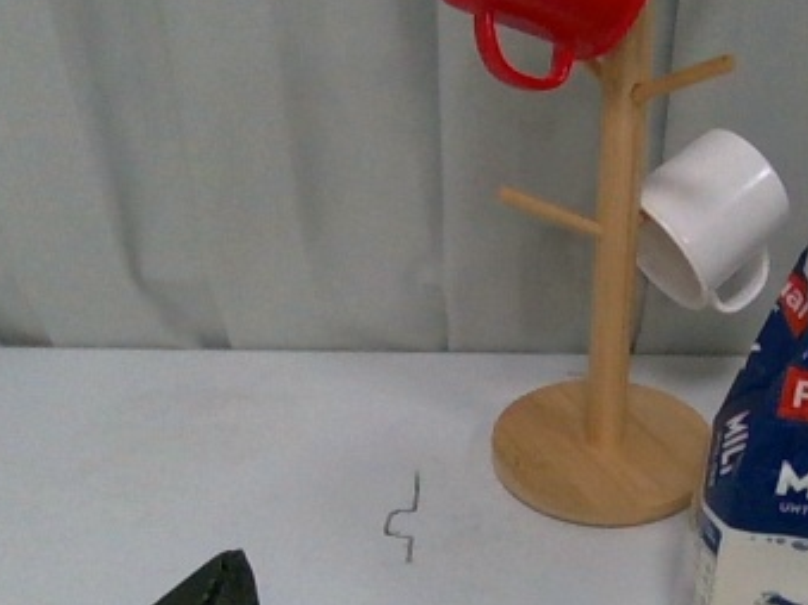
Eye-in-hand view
distance left right from fingers to the white mug at (713, 203)? Give it in centimetres. No need to be exact. Count right as positive.

8

How far does the TCP still need to travel forward to reach the level of the wooden mug tree? Give it in centimetres. No need to be exact.

36

Give me the depth of the white mug at (713, 203). Give it in centimetres. No need to be exact.

47

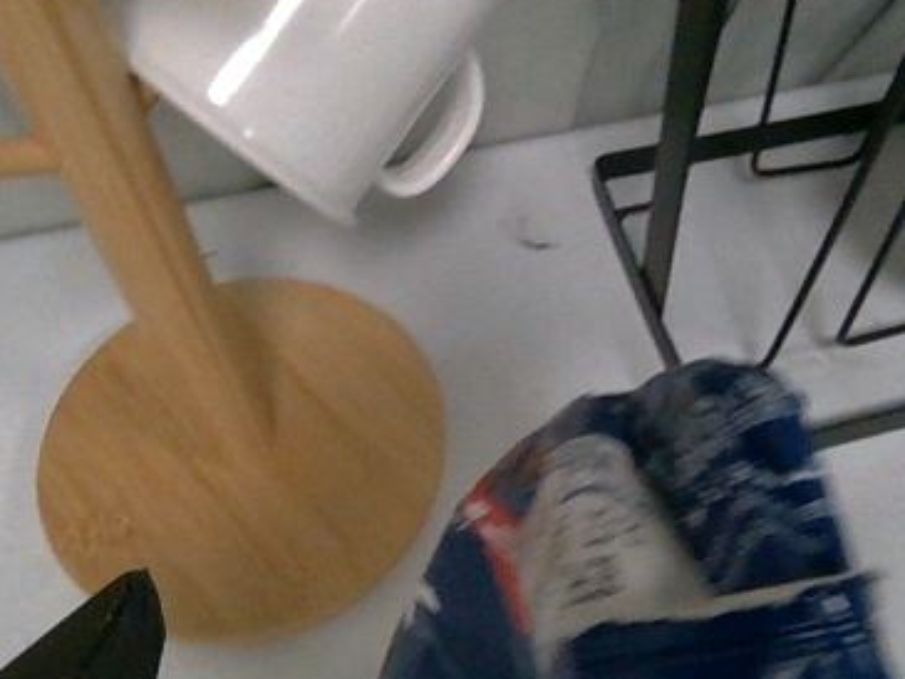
distance left right from fingers to the wooden mug tree? Give it in centimetres. No need to be exact. Use signs: + is right.

-7

How far does the TCP still need to travel forward to reach the level of the wooden mug tree? Give it in centimetres. No need to be exact.

17

